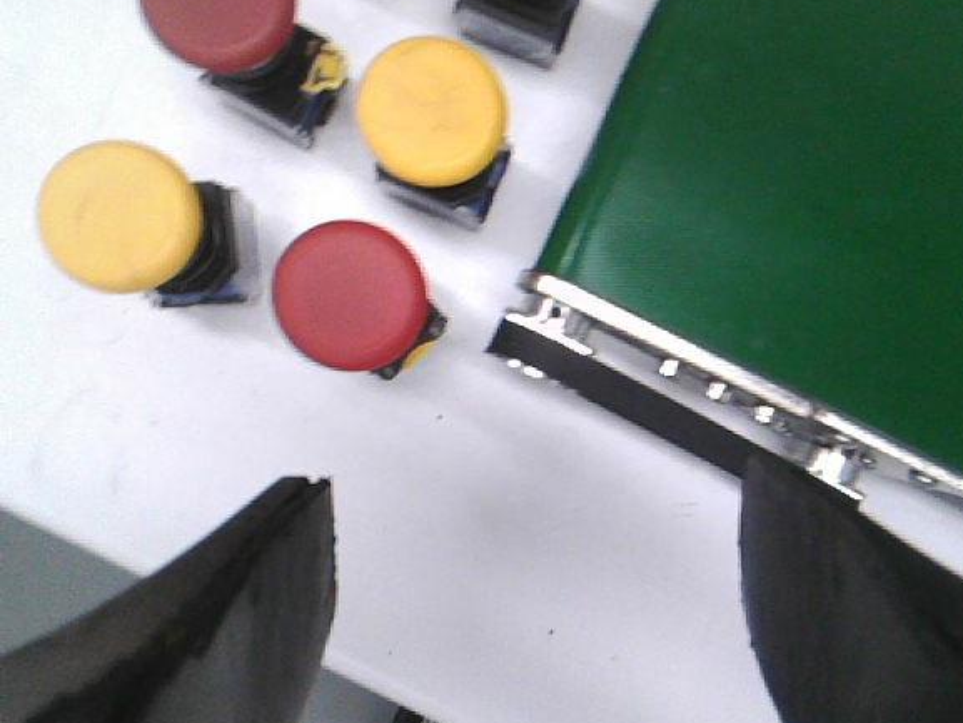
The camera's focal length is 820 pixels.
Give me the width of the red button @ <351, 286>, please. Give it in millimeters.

approximately 37 millimeters

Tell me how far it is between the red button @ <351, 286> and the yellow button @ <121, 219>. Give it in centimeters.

approximately 5.7 centimeters

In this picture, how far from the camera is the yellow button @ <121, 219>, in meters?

approximately 0.199 meters

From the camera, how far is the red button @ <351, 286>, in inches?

approximately 7.9 inches

